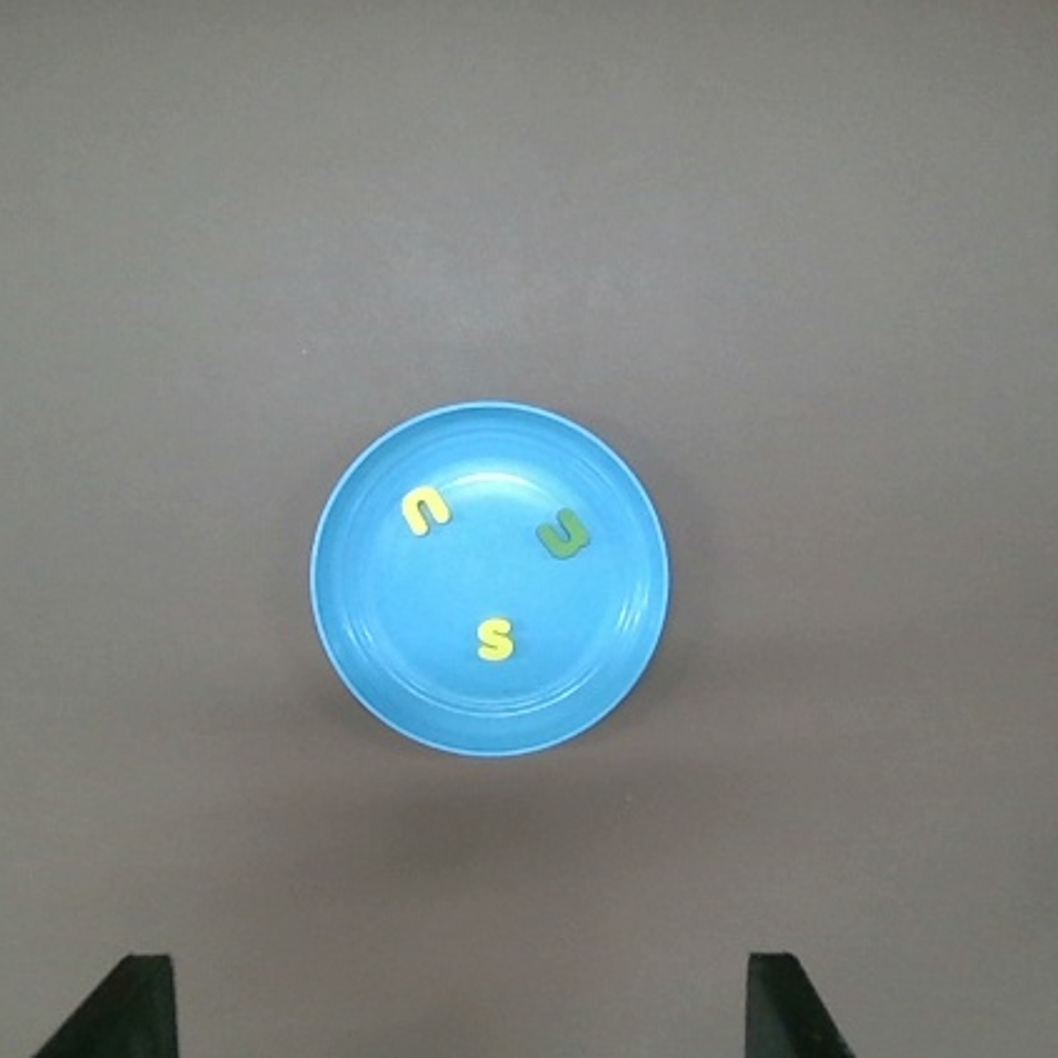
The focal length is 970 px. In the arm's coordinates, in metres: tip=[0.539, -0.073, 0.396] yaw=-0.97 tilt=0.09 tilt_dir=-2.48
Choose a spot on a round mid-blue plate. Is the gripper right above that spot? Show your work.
Round mid-blue plate: pixel (486, 549)
Where the gripper would land: (503, 593)
Error right in the picture ~ -0.008 m
Error up in the picture ~ 0.025 m
Picture right, in the arm's axes = (cos(yaw), sin(yaw)) = (cos(-0.97), sin(-0.97)) = (0.565, -0.825)
Picture up, in the arm's axes = (-sin(yaw), cos(yaw)) = (0.825, 0.565)
Move = error right * picture right + error up * picture up = -0.008 * (0.565, -0.825) + 0.025 * (0.825, 0.565) = (0.016, 0.021) m
New position = tip + move = (0.539, -0.073) + (0.016, 0.021) = (0.555, -0.052) m
Length of the move = sqrt(0.016**2 + 0.021**2) = 0.026 m
Lined up (within 0.02 m)? 0.026 >= 0.02, so no
